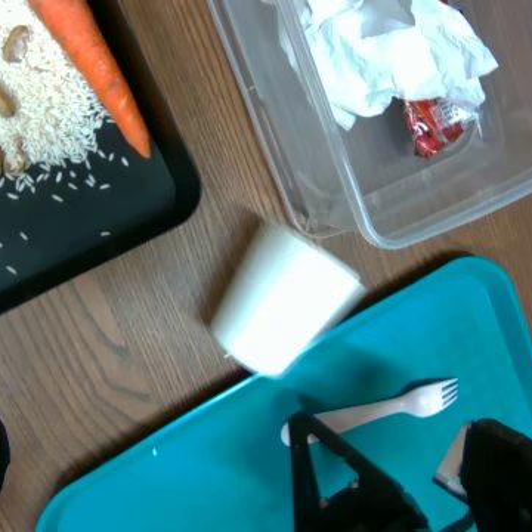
(1) Which direction, right or left from the camera's perspective, does the white cup travel if someone pushes it directly away from the carrot?
Solution: right
(2) If this image were shown on a transparent display and viewed from its back, is the carrot to the left or right of the white cup?
Solution: right
(3) If you stood behind the camera looking the way it points, which hand would be on the side of the black tray located at 84,229: left or right?
Solution: left
